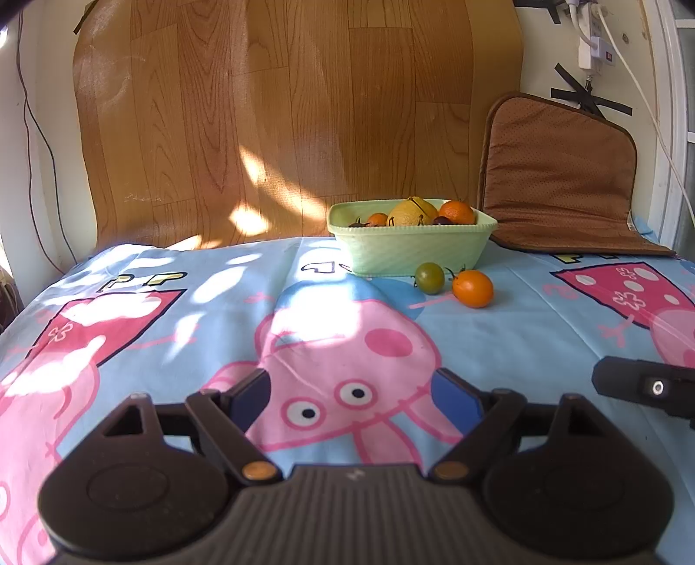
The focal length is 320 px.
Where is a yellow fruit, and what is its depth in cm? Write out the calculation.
Location: (411, 213)
Endpoints: (390, 211), (438, 211)
Size in the image = 438 - 390 = 48 px
Real size ≈ 5.7 cm
Distance from the camera = focal length × real size / size in the image = 320 × 5.7 / 48 = 38.0 cm
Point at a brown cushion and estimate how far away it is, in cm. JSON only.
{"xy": [560, 174], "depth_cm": 45.1}
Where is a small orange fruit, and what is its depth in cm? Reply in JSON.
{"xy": [472, 288], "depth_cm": 25.0}
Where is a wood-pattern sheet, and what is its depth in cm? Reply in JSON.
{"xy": [282, 122], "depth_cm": 41.9}
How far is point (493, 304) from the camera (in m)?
0.261
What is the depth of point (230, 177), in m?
0.465
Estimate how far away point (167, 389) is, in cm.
18.3
